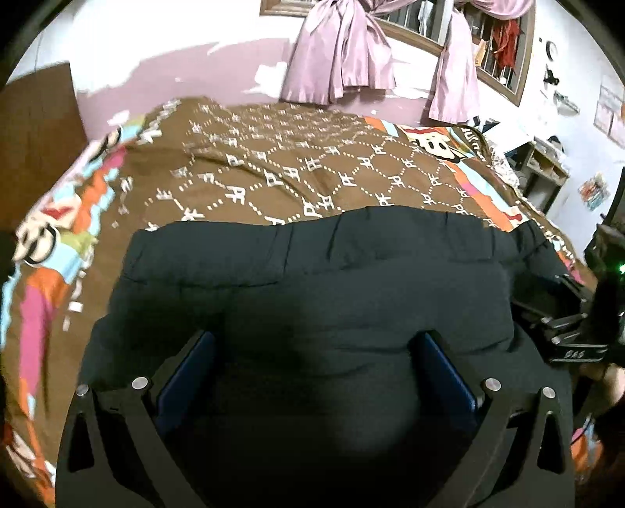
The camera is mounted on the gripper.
Question: Which is the closer of the two, point (209, 203) or point (199, 134)?
Answer: point (209, 203)

Question: Which object lies further away from the lens, point (141, 110) or point (397, 83)?
Answer: point (397, 83)

Question: Compared with point (131, 213), is point (284, 156) closer to the camera? True or false?
Answer: false

Question: Compute the depth of point (465, 149) in camera coordinates.
Answer: roughly 88 centimetres

Question: Estimate the real-world distance between point (131, 213) and point (284, 156).
Answer: roughly 28 centimetres

